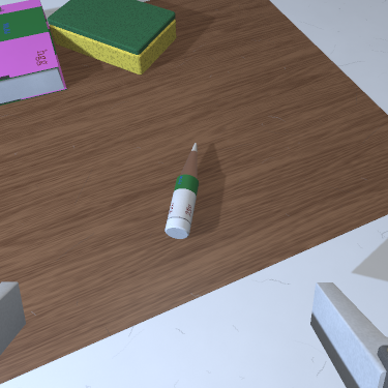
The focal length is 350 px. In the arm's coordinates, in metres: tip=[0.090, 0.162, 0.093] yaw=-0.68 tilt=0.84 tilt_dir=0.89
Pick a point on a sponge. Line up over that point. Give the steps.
Sponge: at (114, 29)
Where the gripper would land, going straight down: (177, 355)
Error right in the picture ≈ -0.069 m
Error up in the picture ≈ 0.308 m
Picture right, in the arm's axes = (cos(yaw), sin(yaw)) = (cos(-0.68), sin(-0.68)) = (0.778, -0.629)
Picture up, in the arm's axes = (-sin(yaw), cos(yaw)) = (0.629, 0.778)
Move = error right × picture right + error up × picture up = -0.069 × (0.778, -0.629) + 0.308 × (0.629, 0.778) = (0.140, 0.283) m
Target = tip + move = (0.090, 0.162) + (0.140, 0.283) = (0.230, 0.445) m
Length of the move = √(0.140² + 0.283²) = 0.316 m
Lined up to begin with (within 0.02 m)? 0.316 ≥ 0.02, so no
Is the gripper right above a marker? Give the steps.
Marker: at (183, 199)
Where the gripper would land, going straight down: (177, 355)
Error right in the picture ≈ 0.003 m
Error up in the picture ≈ 0.109 m
Picture right, in the arm's axes = (cos(yaw), sin(yaw)) = (cos(-0.68), sin(-0.68)) = (0.778, -0.629)
Picture up, in the arm's axes = (-sin(yaw), cos(yaw)) = (0.629, 0.778)
Move = error right × picture right + error up × picture up = 0.003 × (0.778, -0.629) + 0.109 × (0.629, 0.778) = (0.071, 0.083) m
Target = tip + move = (0.090, 0.162) + (0.071, 0.083) = (0.161, 0.245) m
Length of the move = √(0.071² + 0.083²) = 0.109 m
Lined up (within 0.02 m)? 0.109 ≥ 0.02, so no
